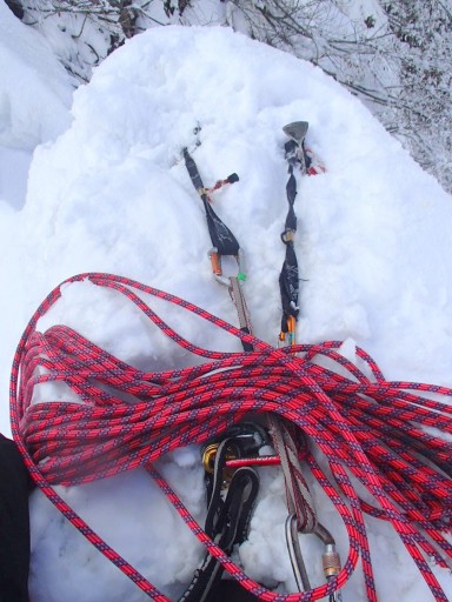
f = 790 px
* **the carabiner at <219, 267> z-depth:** 117.9 cm
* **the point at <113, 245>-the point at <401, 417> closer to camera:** the point at <401, 417>
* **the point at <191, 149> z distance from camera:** 141.2 cm
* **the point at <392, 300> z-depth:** 112.1 cm
